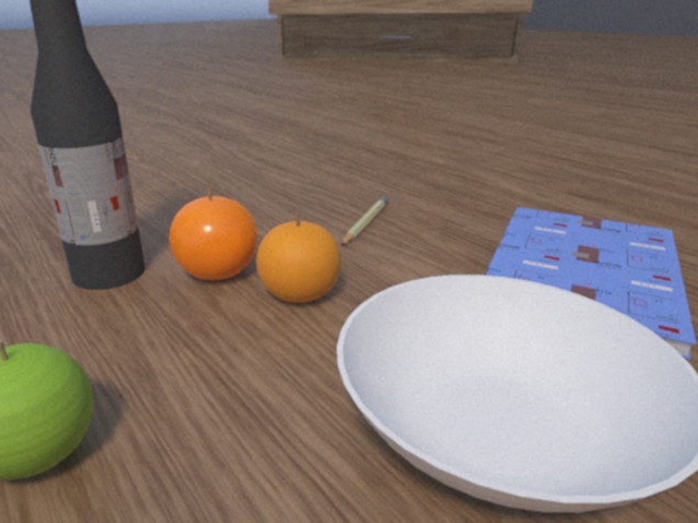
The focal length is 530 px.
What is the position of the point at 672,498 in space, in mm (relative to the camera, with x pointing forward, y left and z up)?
(257, -149, -110)

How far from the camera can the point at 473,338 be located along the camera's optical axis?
1.118ft

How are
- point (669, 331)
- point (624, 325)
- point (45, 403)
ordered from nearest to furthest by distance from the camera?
point (45, 403) < point (624, 325) < point (669, 331)

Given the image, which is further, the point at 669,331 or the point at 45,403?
the point at 669,331

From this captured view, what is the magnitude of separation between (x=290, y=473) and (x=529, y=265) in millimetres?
271

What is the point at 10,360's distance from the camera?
0.234 metres

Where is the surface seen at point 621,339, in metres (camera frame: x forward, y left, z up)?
(0.307, -0.150, -0.043)

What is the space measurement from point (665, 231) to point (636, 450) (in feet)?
1.033

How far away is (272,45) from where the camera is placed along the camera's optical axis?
2.402 metres

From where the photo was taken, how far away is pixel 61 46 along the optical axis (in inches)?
13.46

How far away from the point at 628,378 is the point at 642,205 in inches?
14.71

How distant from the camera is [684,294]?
0.404 meters

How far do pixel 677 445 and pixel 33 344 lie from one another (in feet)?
0.990

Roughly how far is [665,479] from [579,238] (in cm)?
31.2

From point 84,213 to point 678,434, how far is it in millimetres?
385

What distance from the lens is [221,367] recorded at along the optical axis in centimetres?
32.9

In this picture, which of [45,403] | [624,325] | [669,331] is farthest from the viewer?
[669,331]

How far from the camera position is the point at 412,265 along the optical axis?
46.2cm

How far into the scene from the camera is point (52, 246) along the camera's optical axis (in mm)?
478

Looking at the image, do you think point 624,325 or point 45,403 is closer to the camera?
point 45,403

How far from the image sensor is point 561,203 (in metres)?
0.605

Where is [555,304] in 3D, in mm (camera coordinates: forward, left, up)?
(334, -125, -26)
